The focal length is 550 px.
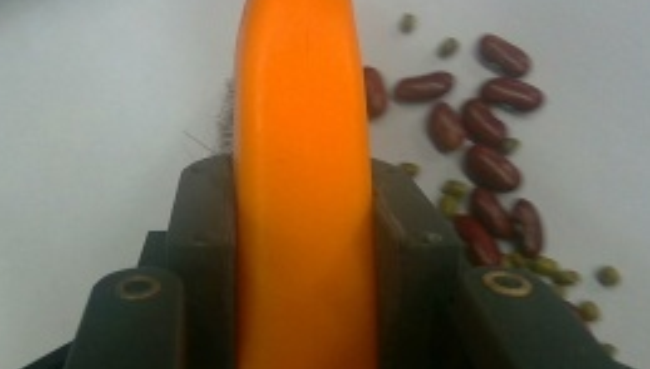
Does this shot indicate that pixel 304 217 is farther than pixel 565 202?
No

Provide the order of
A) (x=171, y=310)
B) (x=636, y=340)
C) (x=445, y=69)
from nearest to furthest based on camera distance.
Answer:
(x=171, y=310) < (x=636, y=340) < (x=445, y=69)

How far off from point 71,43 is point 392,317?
0.463 ft

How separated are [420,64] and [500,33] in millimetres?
23

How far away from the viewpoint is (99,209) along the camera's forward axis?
5.98 inches

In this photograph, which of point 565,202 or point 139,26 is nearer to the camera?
point 565,202

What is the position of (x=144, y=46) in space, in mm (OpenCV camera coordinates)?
(-56, -43, 164)

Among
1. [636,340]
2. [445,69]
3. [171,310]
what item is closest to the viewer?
[171,310]

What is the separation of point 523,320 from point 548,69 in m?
0.104

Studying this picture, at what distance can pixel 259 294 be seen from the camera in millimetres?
81

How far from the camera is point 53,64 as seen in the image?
165mm

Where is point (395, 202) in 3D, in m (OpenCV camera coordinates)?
(0.011, 0.003, 0.088)

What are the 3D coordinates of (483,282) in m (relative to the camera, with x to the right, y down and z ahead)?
(0.021, 0.013, 0.077)

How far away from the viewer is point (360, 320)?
0.268 ft

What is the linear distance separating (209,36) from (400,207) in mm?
103

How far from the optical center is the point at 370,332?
8.2 cm

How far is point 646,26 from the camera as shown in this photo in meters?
0.156

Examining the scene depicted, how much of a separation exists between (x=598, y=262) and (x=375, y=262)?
0.082 metres

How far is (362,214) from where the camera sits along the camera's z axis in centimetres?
8.4

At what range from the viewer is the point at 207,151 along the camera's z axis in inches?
6.09

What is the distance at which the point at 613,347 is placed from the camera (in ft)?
0.444

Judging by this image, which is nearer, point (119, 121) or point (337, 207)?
point (337, 207)
